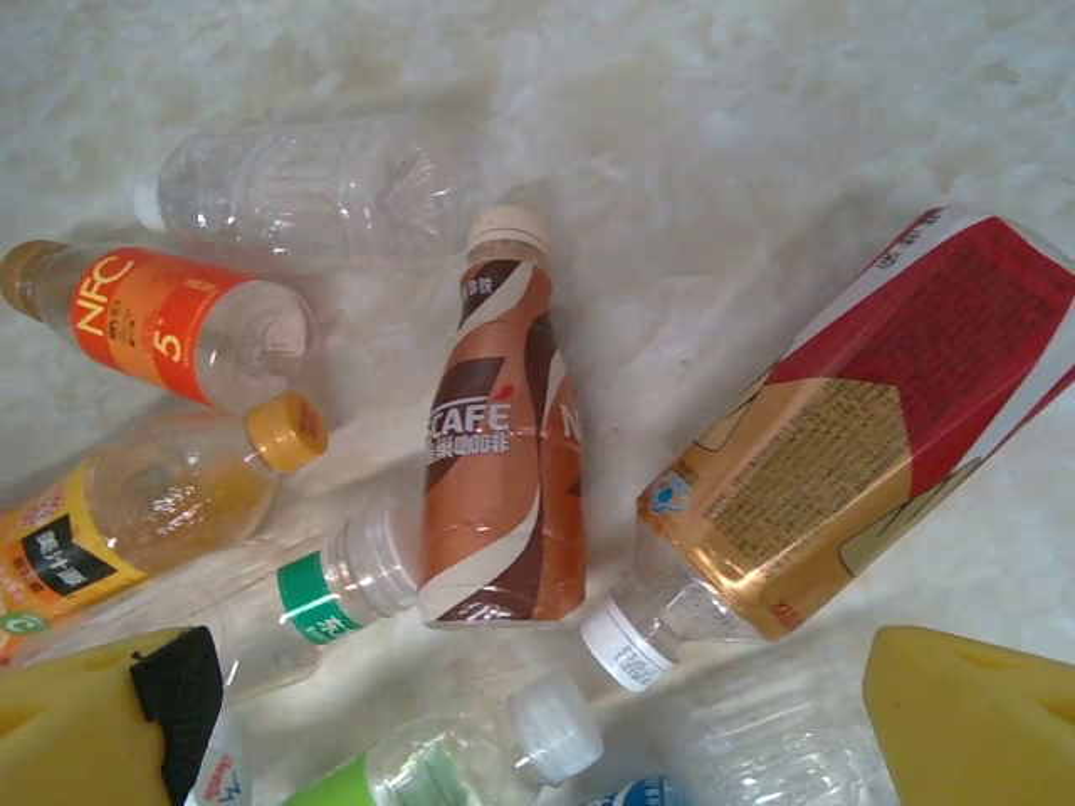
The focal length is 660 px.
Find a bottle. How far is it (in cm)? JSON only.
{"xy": [501, 533], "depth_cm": 21.1}
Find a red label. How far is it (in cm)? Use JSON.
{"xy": [143, 303], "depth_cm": 26.2}
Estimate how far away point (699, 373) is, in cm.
26.8
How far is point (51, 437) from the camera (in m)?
0.337
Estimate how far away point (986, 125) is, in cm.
26.0
